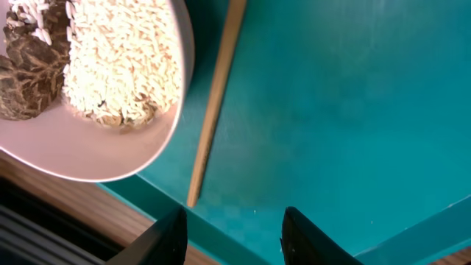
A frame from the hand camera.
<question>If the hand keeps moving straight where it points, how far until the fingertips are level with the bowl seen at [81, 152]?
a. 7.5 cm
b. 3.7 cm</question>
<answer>b. 3.7 cm</answer>
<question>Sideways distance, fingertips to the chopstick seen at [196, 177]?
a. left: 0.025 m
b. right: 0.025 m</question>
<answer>a. left: 0.025 m</answer>
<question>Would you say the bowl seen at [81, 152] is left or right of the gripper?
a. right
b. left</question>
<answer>b. left</answer>
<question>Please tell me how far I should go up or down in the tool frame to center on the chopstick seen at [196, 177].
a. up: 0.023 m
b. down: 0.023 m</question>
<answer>b. down: 0.023 m</answer>
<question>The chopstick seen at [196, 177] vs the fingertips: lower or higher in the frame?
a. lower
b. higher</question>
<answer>b. higher</answer>
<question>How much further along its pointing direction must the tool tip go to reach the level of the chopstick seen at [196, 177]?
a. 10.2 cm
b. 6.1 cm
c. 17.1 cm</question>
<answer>b. 6.1 cm</answer>
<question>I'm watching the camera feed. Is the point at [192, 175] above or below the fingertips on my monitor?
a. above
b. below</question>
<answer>a. above</answer>
